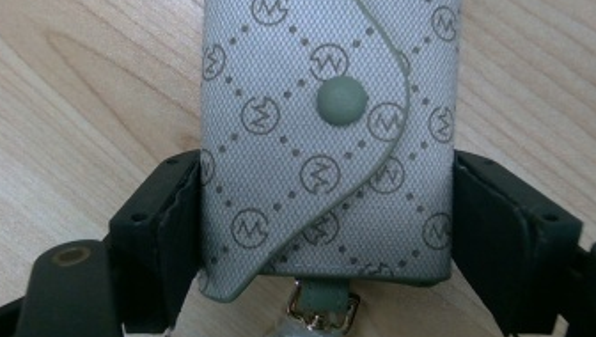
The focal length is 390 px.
camera depth of the grey key pouch seen at (334, 52)	0.07 m
metal clasp in frame	True
